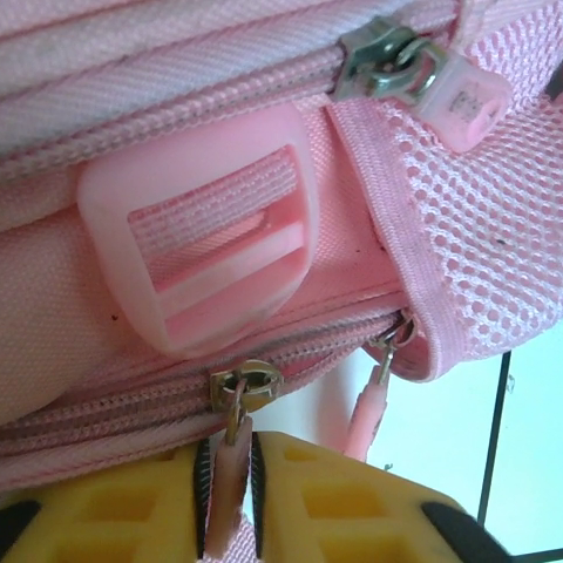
I want to know how far the bag at pixel (48, 313) is from the camera.
0.066 m.
In the tool frame, what's the up-or-down component of the offset to the bag at pixel (48, 313) from the tool axis?
0.039 m up.
What lateral offset separates the bag at pixel (48, 313) from the gripper's fingertips?
0.026 m to the left.
